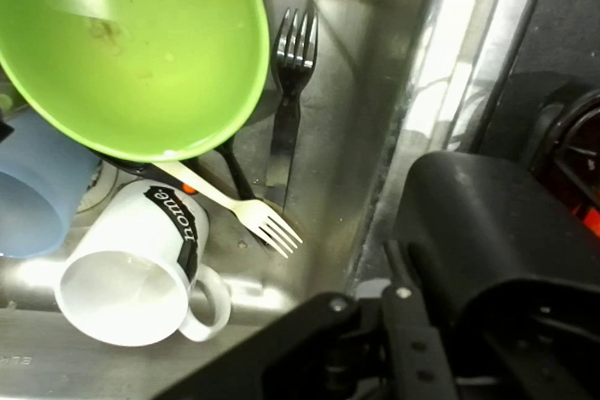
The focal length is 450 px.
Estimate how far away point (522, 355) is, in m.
0.093
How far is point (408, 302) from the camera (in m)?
0.122
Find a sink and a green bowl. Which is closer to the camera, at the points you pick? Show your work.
Sink: at (333, 192), depth ~ 35.5 cm
Green bowl: at (135, 74), depth ~ 29.8 cm
Compare the depths: 29.8 < 35.5
Closer: green bowl
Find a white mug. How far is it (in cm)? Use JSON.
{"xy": [132, 266], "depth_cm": 31.5}
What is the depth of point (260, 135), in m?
0.364
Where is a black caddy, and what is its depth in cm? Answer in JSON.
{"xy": [500, 235], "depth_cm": 11.8}
